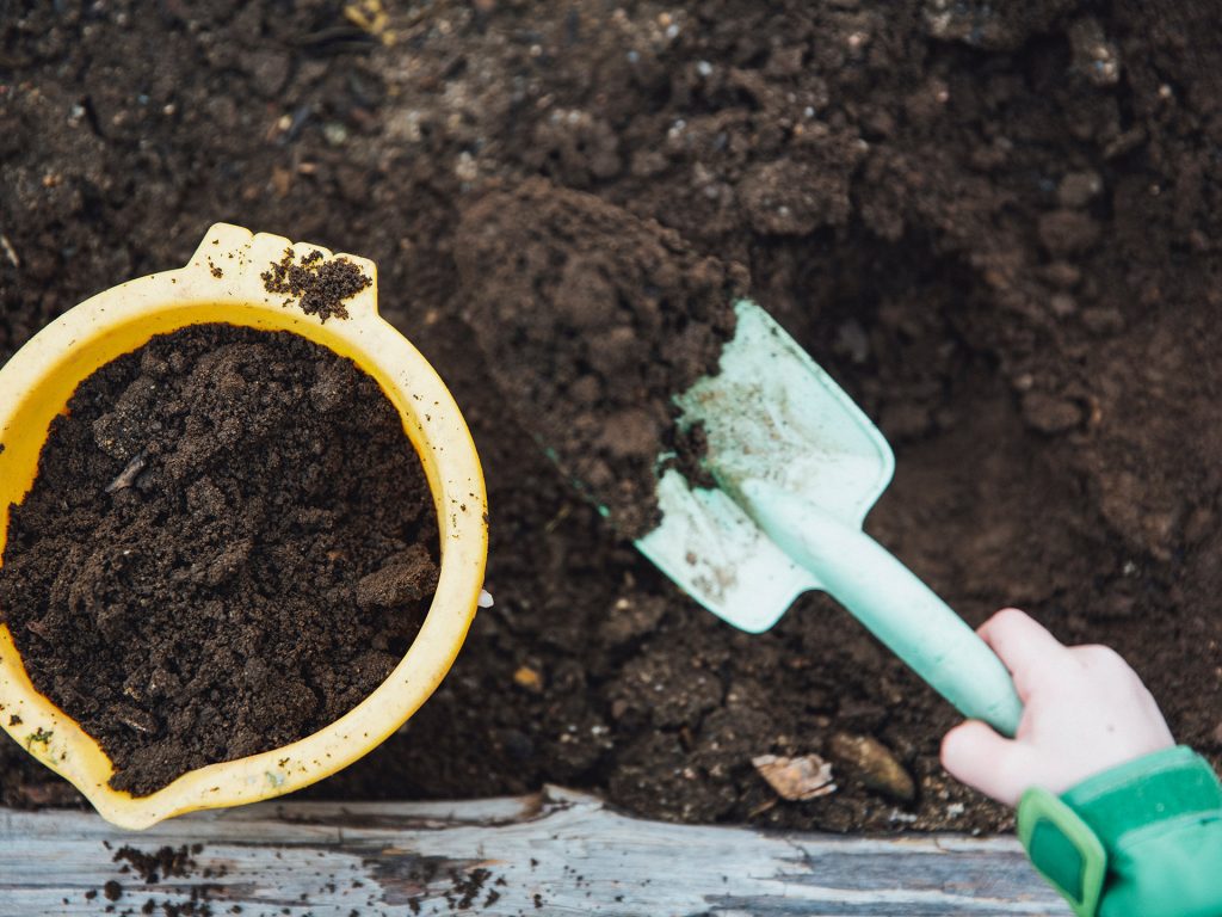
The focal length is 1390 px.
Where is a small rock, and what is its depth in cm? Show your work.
Position in the image: (796, 775)
Edges: (752, 763), (834, 783)
Size in pixels = sqrt((834 - 752)**2 + (783 - 763)**2) = 84 px
Physical size ~ 2.5 cm
Distance = focal length * physical size / size in pixels = 1390 * 2.5 / 84 = 41.4 cm
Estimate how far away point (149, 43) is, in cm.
42.7
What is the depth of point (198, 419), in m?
0.345
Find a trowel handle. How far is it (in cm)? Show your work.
Position in the image: (896, 608)
Edges: (750, 486), (1020, 718)
Size in pixels = sqrt((1020 - 750)**2 + (718 - 486)**2) = 356 px
Physical size ~ 9.6 cm
Distance = focal length * physical size / size in pixels = 1390 * 9.6 / 356 = 37.5 cm
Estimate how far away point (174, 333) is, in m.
0.354
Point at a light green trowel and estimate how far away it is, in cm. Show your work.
Position in the image: (806, 516)
Edges: (696, 385), (1004, 732)
Size in pixels = sqrt((1004 - 696)**2 + (732 - 385)**2) = 464 px
Physical size ~ 13.6 cm
Distance = focal length * physical size / size in pixels = 1390 * 13.6 / 464 = 40.7 cm
